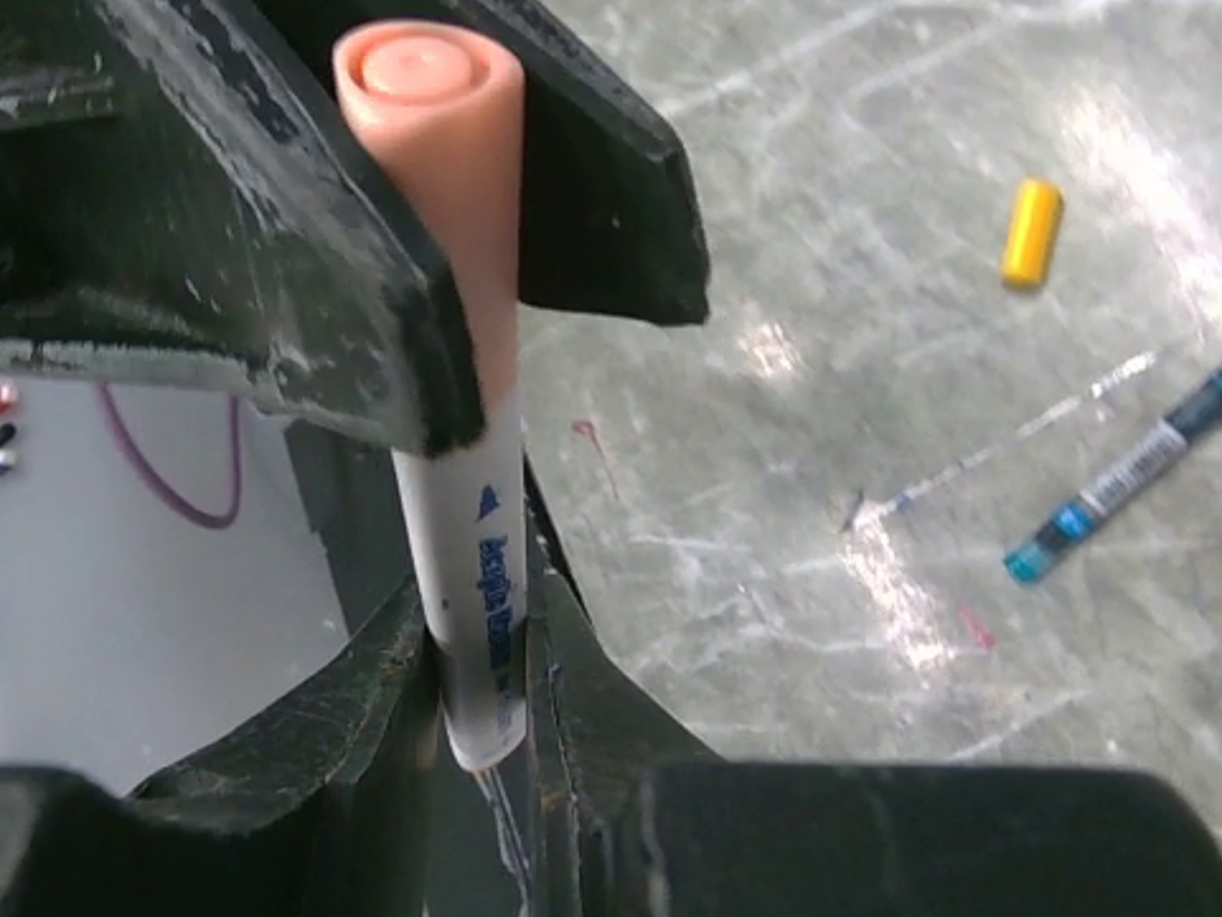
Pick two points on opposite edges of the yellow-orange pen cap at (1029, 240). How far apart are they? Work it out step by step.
Actual span ≈ 3.4 cm
Edge pixels: (1018, 289), (1045, 180)
Apparent span = √((1045 - 1018)² + (289 - 180)²) = 112 px
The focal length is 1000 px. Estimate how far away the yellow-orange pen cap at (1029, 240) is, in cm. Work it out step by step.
Distance from the camera = focal length × actual span / apparent span = 1000 × 3.4 / 112 = 30.4 cm
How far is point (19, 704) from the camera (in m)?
0.673
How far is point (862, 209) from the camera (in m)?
0.358
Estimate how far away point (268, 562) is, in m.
0.528
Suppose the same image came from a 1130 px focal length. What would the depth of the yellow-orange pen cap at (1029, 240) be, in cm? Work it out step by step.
Distance from the camera = focal length × actual span / apparent span = 1130 × 3.4 / 112 = 34.3 cm
